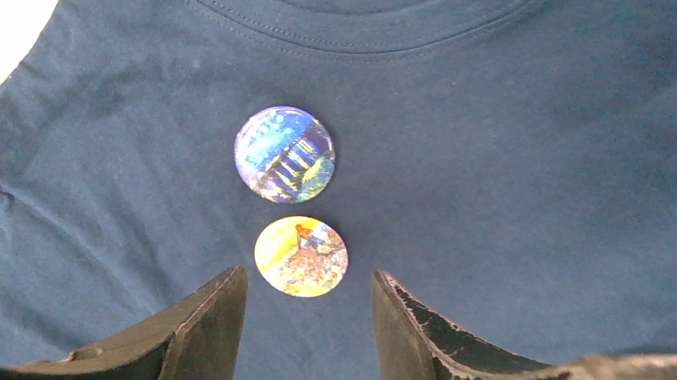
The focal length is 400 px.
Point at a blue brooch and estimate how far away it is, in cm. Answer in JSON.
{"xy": [285, 154], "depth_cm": 17.2}
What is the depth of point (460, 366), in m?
0.063
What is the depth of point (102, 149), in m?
0.185
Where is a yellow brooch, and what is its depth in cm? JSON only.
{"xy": [301, 256], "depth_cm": 18.7}
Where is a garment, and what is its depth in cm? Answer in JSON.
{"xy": [503, 172], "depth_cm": 16.8}
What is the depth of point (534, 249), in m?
0.177
